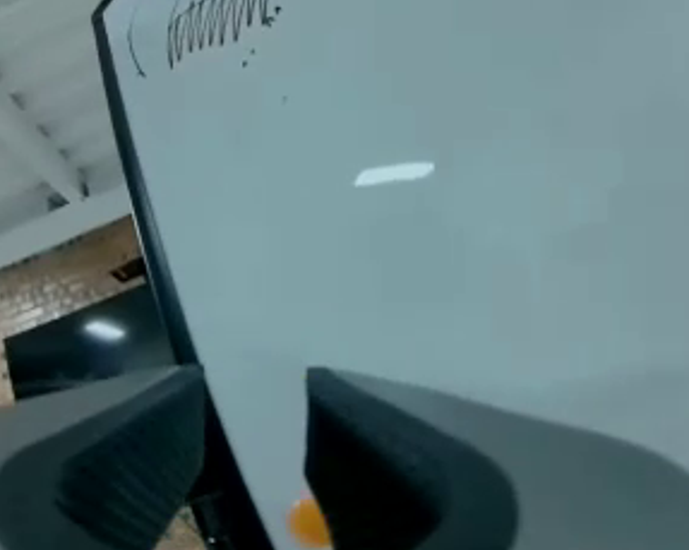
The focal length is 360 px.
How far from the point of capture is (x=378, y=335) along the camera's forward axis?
184 millimetres

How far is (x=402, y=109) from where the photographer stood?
17.9 cm

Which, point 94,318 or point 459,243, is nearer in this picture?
point 459,243

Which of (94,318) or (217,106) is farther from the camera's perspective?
(94,318)

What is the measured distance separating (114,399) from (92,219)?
7.645 feet

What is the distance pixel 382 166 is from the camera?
0.183 m

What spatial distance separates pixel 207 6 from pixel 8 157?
7.340 feet

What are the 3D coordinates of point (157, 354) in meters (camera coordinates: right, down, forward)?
(-0.546, 0.260, 1.014)

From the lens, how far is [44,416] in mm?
62

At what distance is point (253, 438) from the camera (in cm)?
21.0

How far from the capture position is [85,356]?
0.984 metres

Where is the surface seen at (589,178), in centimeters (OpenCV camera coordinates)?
(11.0, -3.6, 14.9)

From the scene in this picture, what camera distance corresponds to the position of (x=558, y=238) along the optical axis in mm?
155

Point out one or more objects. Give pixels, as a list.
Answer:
- orange magnet (310,524)

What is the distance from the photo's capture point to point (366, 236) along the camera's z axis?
0.187 m

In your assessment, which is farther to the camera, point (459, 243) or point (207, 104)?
point (207, 104)

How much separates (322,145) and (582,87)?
135 millimetres

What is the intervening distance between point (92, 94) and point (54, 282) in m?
1.139
